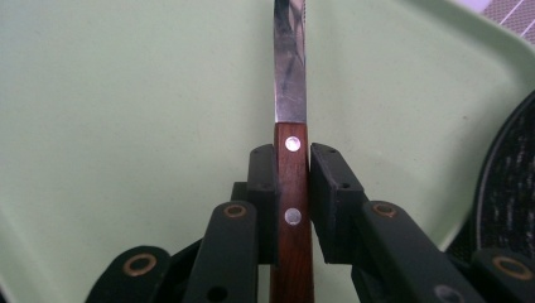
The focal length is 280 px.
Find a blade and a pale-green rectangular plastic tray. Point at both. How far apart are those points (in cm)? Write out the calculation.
Blade: at (288, 27), depth ≈ 10.7 cm
Pale-green rectangular plastic tray: at (136, 78), depth ≈ 17.1 cm
Difference in the image plane ≈ 9.0 cm
Depth difference = 17.1 - 10.7 = 6.4 cm
Distance = √(difference in the image plane² + depth difference²) = √(9.0² + 6.4²) = 11.0 cm
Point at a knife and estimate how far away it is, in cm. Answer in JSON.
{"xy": [292, 274], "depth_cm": 8.4}
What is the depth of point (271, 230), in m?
0.075
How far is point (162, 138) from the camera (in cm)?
15.8
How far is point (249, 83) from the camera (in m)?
0.163
